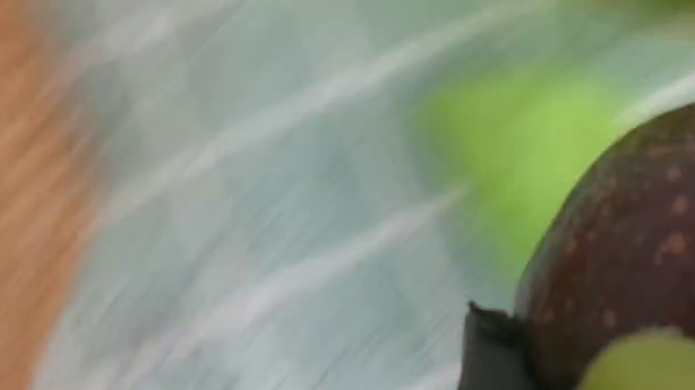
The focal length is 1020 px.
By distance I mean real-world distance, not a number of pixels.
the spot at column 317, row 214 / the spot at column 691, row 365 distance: 7.2 inches
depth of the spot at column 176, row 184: 10.7 inches
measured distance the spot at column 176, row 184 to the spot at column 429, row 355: 3.1 inches
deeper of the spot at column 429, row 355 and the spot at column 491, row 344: The spot at column 429, row 355
